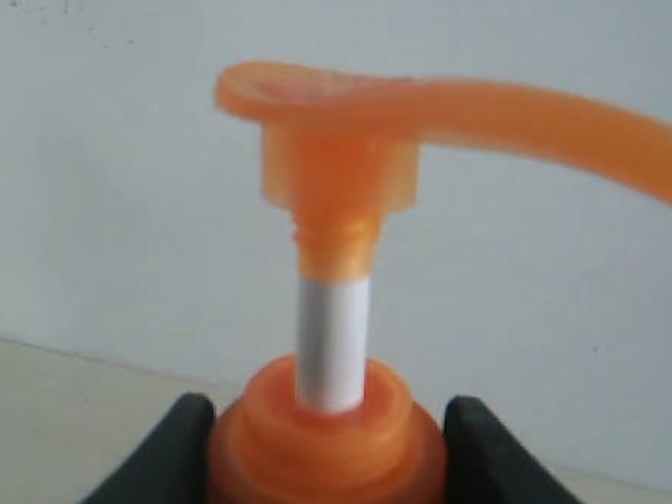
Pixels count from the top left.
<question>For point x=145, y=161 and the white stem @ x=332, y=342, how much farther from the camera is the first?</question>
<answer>420 millimeters</answer>
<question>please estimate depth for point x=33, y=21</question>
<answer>489 millimeters</answer>
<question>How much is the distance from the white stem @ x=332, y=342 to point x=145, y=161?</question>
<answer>447 millimeters</answer>
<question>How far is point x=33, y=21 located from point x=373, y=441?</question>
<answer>477 millimeters</answer>
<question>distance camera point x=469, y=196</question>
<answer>460 millimeters</answer>
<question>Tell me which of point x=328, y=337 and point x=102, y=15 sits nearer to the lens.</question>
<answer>point x=328, y=337</answer>
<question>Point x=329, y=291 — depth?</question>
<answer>90 millimeters</answer>
